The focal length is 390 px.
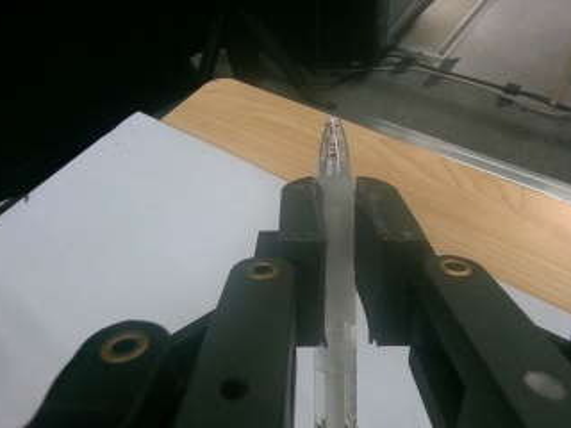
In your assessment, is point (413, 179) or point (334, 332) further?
point (413, 179)

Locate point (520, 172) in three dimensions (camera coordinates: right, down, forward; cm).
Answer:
(68.9, -12.3, 109.4)

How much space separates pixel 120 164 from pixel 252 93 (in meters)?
0.15

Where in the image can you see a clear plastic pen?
[338,268]

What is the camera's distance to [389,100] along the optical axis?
4.431 feet

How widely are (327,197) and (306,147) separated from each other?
25.3 centimetres

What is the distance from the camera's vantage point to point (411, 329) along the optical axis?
0.08 meters

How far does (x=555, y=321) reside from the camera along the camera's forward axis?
21.2 cm

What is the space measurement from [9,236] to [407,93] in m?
1.31

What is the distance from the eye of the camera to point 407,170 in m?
0.32

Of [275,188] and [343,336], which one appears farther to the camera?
[275,188]

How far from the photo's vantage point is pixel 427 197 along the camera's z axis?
0.992 feet

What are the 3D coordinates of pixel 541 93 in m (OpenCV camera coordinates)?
(0.890, -0.419, 1.287)

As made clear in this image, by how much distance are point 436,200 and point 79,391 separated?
0.29 m

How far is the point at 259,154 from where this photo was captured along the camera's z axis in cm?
35.5

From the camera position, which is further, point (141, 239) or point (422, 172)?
point (422, 172)

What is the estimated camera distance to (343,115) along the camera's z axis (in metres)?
1.33

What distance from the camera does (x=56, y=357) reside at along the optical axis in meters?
0.25
